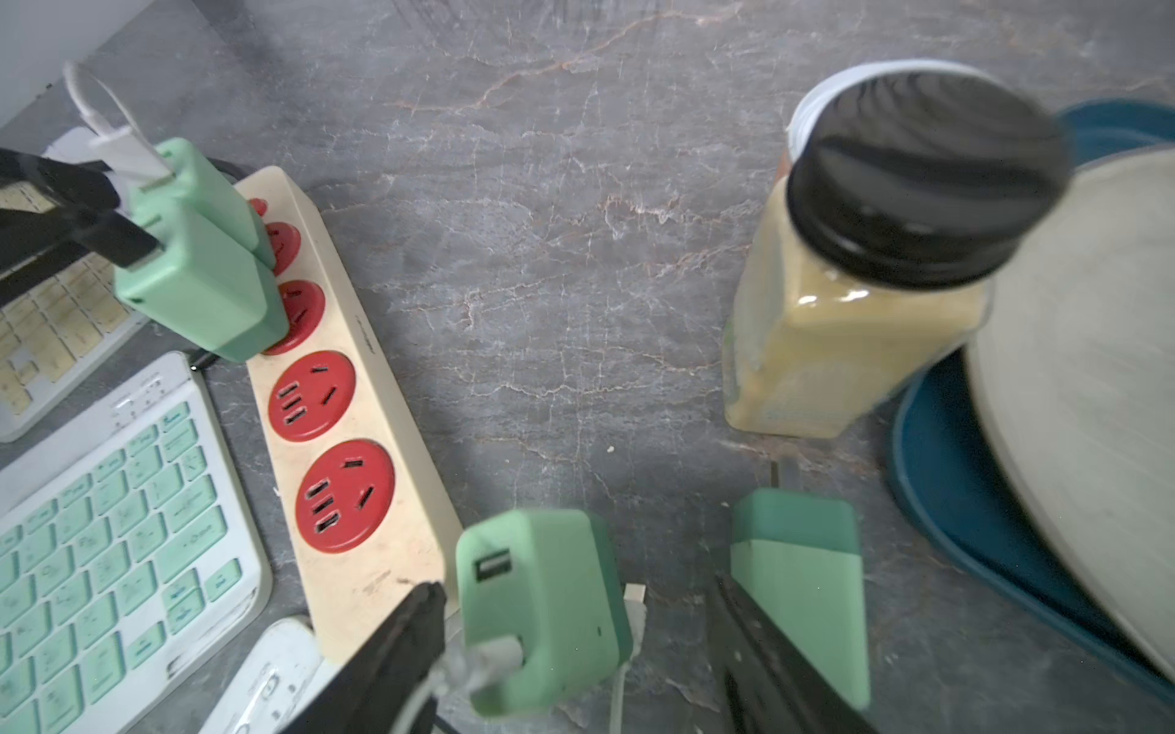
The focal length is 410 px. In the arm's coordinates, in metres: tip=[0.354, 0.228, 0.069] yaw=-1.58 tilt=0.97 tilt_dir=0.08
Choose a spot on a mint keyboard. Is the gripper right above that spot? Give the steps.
Mint keyboard: at (132, 561)
Going straight down, the gripper lands at: (597, 603)
Error right in the picture ≈ -0.201 m
Error up in the picture ≈ 0.013 m
Picture right, in the arm's axes = (cos(yaw), sin(yaw)) = (cos(-1.58), sin(-1.58)) = (-0.009, -1.000)
Picture up, in the arm's axes = (-sin(yaw), cos(yaw)) = (1.000, -0.009)
Move = error right × picture right + error up × picture up = -0.201 × (-0.009, -1.000) + 0.013 × (1.000, -0.009) = (0.015, 0.201) m
Goal = tip + move = (0.354, 0.228) + (0.015, 0.201) = (0.369, 0.429) m
Length of the move = √(0.015² + 0.201²) = 0.202 m
Lined up (within 0.02 m)? 0.202 ≥ 0.02, so no
